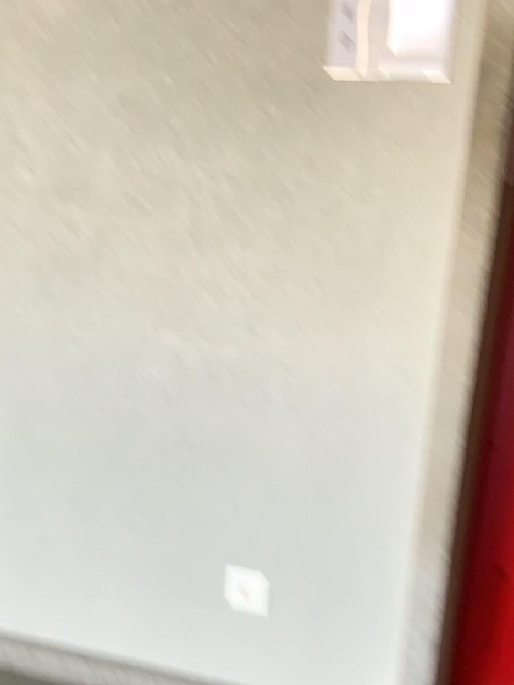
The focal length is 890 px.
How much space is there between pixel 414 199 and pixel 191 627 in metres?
1.08

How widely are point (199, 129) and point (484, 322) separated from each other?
26.6 inches

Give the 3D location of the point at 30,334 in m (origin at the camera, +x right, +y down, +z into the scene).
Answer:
(-0.50, -0.02, 1.95)

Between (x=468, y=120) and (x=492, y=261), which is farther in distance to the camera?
(x=492, y=261)

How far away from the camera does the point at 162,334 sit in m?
1.86

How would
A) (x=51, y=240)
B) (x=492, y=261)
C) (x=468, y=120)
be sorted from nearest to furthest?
(x=468, y=120) < (x=492, y=261) < (x=51, y=240)

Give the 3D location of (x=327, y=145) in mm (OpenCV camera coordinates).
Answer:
(131, -364, 1669)

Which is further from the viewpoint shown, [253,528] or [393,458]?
[253,528]

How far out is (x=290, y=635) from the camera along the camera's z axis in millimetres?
1934

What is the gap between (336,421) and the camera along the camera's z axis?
1786 millimetres

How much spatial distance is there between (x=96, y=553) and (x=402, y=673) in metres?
0.74

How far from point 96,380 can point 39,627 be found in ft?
2.23

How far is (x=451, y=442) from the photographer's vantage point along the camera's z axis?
5.56 ft

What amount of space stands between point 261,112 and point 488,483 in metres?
0.95

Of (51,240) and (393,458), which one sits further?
(51,240)

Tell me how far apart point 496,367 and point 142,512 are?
841 millimetres

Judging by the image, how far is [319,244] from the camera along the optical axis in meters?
1.72

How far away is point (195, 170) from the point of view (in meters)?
1.75

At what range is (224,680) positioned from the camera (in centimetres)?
201

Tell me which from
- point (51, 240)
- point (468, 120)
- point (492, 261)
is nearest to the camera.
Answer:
point (468, 120)

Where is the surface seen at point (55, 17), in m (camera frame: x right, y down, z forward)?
(-0.39, -0.63, 1.77)

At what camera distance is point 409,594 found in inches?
71.3

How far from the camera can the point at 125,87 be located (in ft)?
5.77
